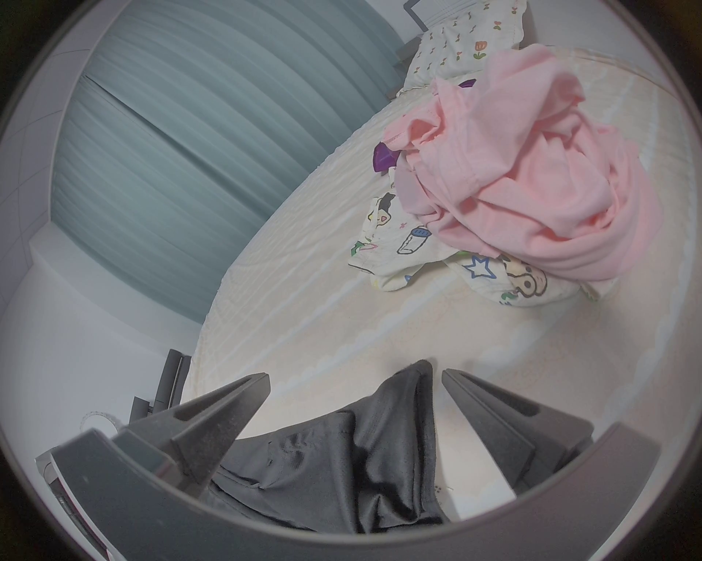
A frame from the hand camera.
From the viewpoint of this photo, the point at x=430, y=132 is 13.5 cm away.
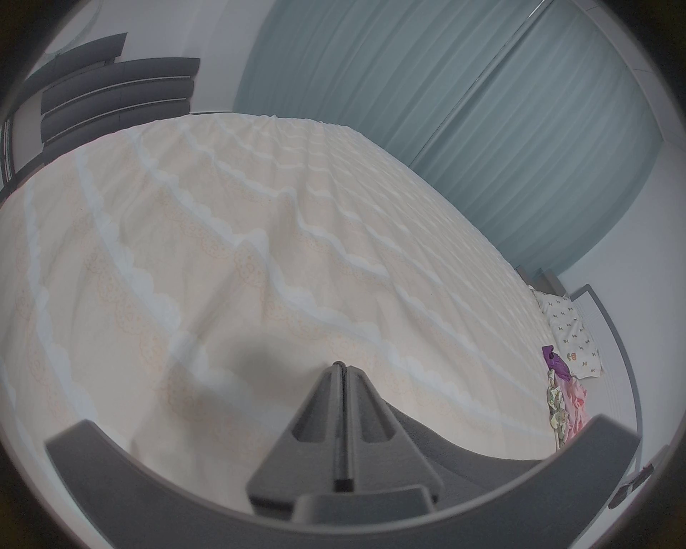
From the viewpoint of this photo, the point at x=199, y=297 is 10.0 cm away.
